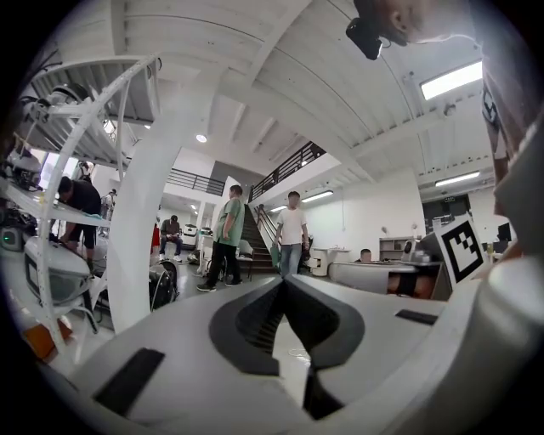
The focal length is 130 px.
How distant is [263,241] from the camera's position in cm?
384.4

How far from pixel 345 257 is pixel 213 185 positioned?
5747 mm

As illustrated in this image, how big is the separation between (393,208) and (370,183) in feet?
2.696

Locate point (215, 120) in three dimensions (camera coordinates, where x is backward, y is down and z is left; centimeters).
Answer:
(-402.3, -371.6, 244.6)

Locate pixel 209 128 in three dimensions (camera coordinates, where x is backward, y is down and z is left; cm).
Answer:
(-444.4, -368.3, 291.5)

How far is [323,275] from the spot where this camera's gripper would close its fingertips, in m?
3.339

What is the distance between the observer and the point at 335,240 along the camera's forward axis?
3219mm

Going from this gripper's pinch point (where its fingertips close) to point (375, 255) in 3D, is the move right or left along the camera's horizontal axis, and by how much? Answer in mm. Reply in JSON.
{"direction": "right", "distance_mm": 2023}

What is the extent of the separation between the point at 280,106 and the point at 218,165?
5434 mm

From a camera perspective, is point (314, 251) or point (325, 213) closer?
point (314, 251)

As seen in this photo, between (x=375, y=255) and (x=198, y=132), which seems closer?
(x=375, y=255)

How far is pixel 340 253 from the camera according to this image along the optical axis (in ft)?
8.772

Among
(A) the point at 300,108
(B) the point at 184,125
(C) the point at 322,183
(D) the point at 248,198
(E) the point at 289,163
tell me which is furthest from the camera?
(D) the point at 248,198

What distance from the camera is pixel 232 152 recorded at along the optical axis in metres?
5.754

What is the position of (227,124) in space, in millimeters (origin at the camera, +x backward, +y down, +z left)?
(-4312, -3655, 2041)

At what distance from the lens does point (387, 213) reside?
7.227 ft

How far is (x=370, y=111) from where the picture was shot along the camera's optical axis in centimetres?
115.7

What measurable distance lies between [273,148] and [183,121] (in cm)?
576.5

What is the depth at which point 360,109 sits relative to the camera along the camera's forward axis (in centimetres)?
117.1

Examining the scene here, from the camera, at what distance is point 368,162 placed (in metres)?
2.151

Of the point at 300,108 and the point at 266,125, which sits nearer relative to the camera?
the point at 300,108

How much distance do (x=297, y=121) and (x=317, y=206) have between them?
2.970m

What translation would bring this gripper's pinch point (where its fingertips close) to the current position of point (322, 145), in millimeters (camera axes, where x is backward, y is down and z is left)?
(-1611, -1095, -653)

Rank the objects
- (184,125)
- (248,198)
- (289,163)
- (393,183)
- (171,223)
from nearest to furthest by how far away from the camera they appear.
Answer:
(184,125) → (393,183) → (171,223) → (289,163) → (248,198)

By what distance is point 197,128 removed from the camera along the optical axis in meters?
4.179

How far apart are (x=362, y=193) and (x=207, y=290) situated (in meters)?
3.606

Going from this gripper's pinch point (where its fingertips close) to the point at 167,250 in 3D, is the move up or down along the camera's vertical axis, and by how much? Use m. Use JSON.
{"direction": "down", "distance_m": 0.732}
